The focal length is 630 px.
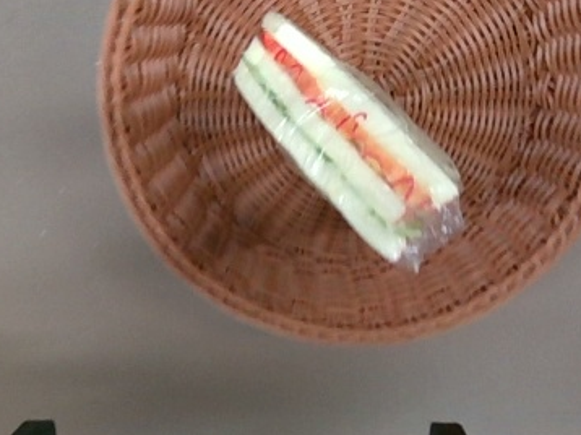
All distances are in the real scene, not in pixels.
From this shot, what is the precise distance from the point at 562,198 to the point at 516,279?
0.182 feet

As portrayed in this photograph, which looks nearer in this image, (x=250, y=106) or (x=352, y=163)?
(x=352, y=163)

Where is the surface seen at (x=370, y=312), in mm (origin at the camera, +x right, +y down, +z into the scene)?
(52, 62, 406)

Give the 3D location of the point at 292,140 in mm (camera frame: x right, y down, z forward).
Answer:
(1, -41, 334)

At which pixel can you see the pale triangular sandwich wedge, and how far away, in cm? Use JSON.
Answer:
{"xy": [348, 145], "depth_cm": 31.1}

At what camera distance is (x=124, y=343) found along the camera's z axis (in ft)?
1.526

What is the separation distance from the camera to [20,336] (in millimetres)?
464

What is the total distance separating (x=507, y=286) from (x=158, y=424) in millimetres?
287

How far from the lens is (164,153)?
38.0 cm

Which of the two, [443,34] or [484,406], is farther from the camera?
[484,406]

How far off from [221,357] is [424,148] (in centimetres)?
24.6

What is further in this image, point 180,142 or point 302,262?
point 302,262

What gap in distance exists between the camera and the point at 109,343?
18.31 inches

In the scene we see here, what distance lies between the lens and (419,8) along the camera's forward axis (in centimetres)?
36.1

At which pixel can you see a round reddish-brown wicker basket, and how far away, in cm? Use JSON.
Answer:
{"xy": [536, 237], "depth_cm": 38.1}

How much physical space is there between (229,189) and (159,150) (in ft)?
0.176

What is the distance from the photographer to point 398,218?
0.959 ft

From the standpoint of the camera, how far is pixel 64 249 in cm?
43.7

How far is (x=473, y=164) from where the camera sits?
397mm
